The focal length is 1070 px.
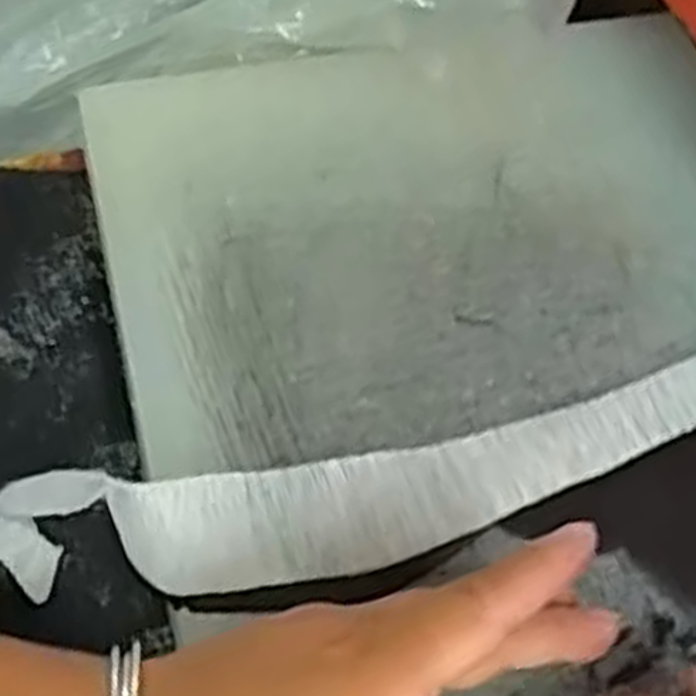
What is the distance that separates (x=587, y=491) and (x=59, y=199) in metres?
0.25

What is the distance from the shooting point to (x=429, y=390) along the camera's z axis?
423 millimetres

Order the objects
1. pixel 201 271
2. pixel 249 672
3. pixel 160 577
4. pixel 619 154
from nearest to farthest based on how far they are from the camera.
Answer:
pixel 249 672, pixel 160 577, pixel 201 271, pixel 619 154

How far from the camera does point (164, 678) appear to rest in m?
0.32

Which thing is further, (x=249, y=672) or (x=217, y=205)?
(x=217, y=205)

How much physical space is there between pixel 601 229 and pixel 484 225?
51 millimetres

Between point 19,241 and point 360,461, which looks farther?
point 19,241

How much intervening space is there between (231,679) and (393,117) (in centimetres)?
26.0

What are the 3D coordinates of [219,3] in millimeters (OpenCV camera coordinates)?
(-58, -157, 469)

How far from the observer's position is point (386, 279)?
442 millimetres

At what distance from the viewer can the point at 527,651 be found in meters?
0.34

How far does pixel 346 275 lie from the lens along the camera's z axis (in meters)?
0.44

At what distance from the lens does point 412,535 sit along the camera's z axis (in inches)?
15.44

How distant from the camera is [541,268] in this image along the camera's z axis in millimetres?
456

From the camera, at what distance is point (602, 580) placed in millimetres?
395

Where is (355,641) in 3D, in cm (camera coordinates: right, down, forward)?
(0.1, 7.9, 30.9)

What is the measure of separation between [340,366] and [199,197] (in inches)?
3.95

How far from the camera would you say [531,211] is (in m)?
0.47

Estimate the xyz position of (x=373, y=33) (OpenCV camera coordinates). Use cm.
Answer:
(1.1, -13.0, 43.0)

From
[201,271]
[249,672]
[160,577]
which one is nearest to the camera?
[249,672]

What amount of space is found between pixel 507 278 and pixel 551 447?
7.5 cm

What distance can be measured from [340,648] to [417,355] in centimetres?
14.7
